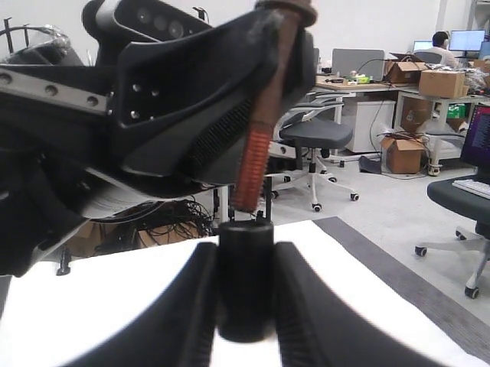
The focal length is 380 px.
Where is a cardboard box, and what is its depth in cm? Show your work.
Position in the image: (445, 84)
Edges: (420, 82), (464, 86)
Size in the image = √((464 − 420)² + (86 − 82)²) = 44 px
Real size ≈ 34.9 cm
Distance from the camera = focal length × real size ÷ size in the image = 380 × 34.9 ÷ 44 = 301.4 cm
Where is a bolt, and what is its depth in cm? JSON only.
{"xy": [51, 91], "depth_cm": 16.0}
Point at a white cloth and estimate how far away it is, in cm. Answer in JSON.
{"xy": [106, 290], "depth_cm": 63.4}
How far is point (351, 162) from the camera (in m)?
3.67
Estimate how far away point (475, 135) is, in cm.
200.7
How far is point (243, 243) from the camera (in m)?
0.11
